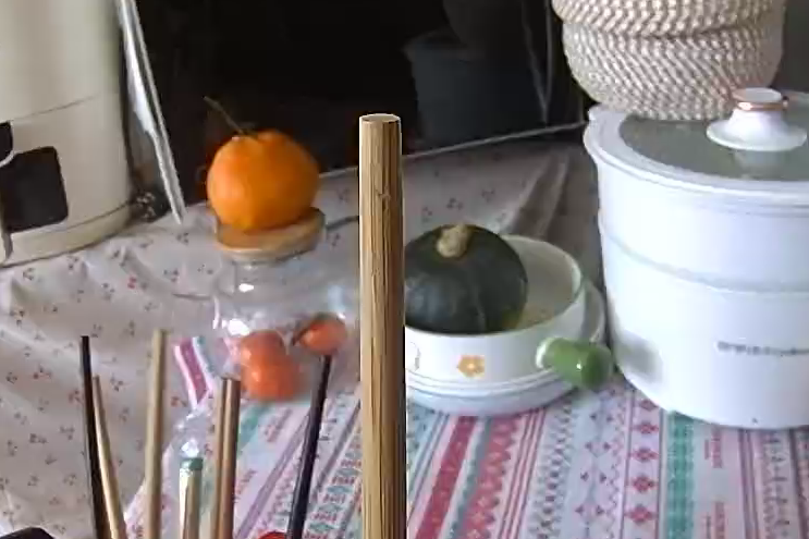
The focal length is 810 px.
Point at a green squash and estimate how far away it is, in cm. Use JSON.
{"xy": [462, 272], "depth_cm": 55.1}
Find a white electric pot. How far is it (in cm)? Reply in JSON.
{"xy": [739, 228], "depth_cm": 42.3}
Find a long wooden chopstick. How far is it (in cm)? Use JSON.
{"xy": [377, 134], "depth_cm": 12.0}
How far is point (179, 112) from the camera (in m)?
0.639
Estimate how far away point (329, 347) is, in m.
0.663
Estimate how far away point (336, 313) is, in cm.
66.8
